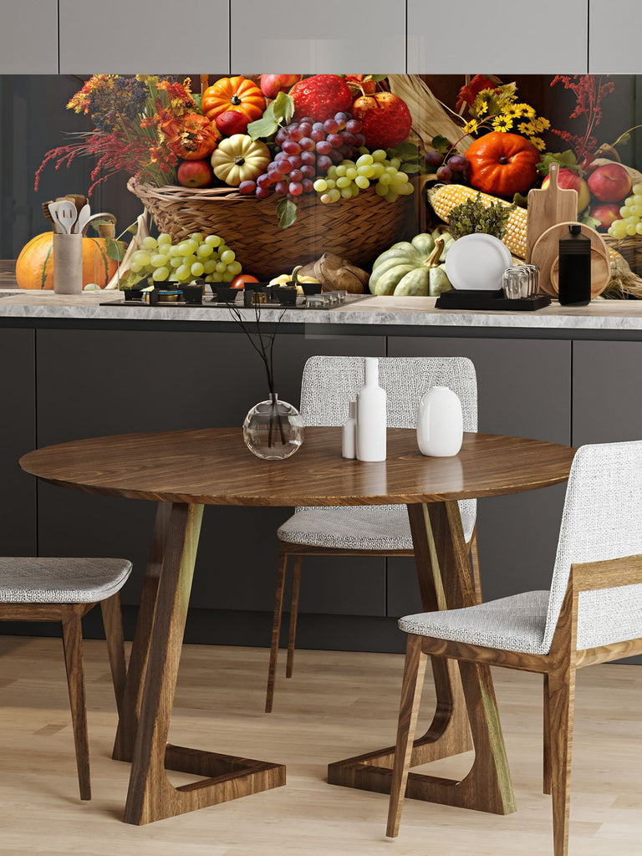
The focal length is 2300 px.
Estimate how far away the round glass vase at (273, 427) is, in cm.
479.2
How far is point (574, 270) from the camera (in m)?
7.039
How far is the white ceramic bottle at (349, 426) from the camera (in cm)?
484.5
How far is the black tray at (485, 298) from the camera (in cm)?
686.7
